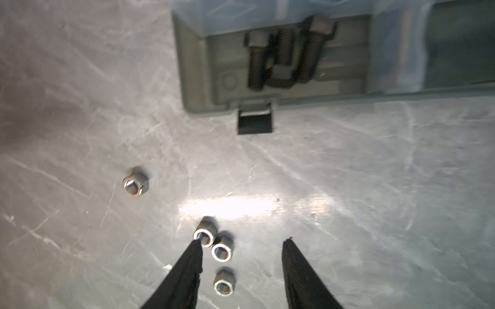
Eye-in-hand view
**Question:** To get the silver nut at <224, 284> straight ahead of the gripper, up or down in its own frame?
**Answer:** Down

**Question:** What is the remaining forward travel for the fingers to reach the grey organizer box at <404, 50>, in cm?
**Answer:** 5.6 centimeters

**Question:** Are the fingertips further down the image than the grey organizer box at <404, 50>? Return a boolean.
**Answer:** True

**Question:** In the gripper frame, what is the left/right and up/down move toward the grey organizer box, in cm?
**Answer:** Right by 9.6 centimeters and up by 9.2 centimeters

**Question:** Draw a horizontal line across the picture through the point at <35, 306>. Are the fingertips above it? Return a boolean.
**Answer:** True

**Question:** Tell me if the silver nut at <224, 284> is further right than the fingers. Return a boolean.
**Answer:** False

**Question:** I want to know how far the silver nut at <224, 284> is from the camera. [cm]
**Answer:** 21.4 centimeters

